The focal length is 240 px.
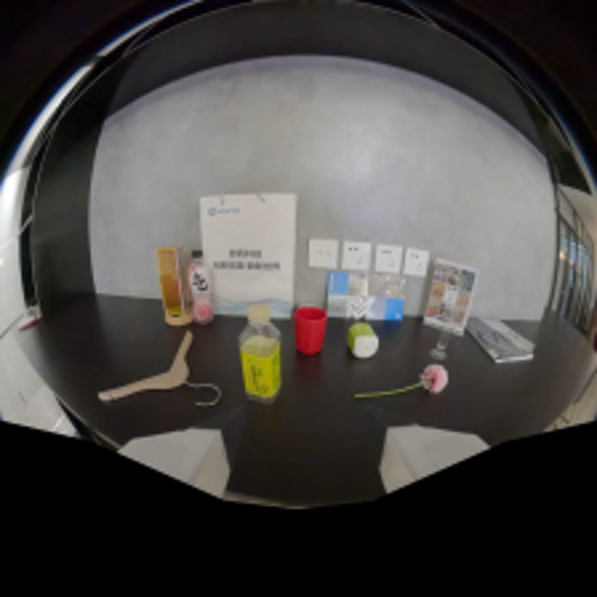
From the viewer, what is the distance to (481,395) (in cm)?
34.8

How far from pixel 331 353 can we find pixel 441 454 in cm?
46.1

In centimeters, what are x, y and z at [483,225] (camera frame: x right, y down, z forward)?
(66.1, -26.8, 59.7)

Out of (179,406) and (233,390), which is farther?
(233,390)

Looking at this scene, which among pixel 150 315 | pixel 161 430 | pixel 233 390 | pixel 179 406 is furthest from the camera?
pixel 150 315

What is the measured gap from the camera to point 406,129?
524mm

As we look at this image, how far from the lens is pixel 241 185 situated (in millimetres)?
636

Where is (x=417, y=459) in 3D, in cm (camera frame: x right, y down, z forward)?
(5.0, 6.8, 7.1)

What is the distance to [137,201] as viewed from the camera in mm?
661

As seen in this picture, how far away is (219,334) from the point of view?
1.902 feet

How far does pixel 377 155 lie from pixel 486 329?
2.250 ft

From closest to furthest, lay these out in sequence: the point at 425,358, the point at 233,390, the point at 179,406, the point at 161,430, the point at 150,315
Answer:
the point at 161,430 < the point at 179,406 < the point at 233,390 < the point at 425,358 < the point at 150,315

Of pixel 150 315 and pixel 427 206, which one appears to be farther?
pixel 150 315

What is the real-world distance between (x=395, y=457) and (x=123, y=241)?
103.1cm

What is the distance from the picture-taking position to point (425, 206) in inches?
23.92

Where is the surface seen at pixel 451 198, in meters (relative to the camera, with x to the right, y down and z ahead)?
(0.502, -0.334, 0.586)

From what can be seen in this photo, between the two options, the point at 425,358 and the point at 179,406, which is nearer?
the point at 179,406

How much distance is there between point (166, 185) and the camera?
0.641 meters

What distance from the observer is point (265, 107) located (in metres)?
0.540

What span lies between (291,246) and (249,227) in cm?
12.4

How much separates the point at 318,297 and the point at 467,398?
52.5cm

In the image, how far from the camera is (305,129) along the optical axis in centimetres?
56.2

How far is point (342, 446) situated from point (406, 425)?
9.18 inches
